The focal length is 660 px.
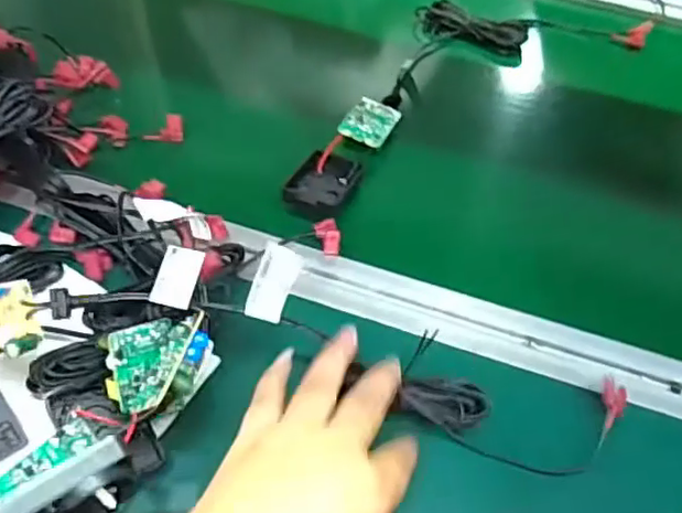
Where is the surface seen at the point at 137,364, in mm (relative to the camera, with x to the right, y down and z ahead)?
(-103, 55, 339)

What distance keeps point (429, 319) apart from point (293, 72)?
3.361ft

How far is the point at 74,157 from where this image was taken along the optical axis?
1.595 feet

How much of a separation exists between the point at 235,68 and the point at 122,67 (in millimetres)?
414

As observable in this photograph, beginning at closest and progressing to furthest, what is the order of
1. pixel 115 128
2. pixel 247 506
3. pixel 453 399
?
1. pixel 247 506
2. pixel 453 399
3. pixel 115 128

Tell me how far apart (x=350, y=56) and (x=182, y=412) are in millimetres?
1064

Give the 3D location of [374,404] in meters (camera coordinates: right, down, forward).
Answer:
(0.016, 0.070, 0.309)

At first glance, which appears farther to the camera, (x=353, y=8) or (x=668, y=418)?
(x=353, y=8)

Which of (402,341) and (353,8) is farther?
(353,8)

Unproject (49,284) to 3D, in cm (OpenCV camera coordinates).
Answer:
(-18.0, 1.7, 41.6)

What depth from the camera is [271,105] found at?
138.7 cm

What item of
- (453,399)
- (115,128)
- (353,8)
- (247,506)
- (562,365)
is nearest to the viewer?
(247,506)

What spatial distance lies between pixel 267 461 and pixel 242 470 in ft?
0.034

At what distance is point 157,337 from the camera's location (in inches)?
13.63

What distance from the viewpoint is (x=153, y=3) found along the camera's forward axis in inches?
48.55

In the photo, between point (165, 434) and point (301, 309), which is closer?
point (165, 434)

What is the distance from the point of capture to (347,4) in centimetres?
122.1

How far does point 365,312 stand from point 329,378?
4.22 inches

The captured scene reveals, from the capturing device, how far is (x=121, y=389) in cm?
33.3

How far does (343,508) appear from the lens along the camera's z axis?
0.837ft

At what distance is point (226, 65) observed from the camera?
4.385 ft

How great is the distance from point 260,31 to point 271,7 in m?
0.055

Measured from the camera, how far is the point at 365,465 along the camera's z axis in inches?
10.77
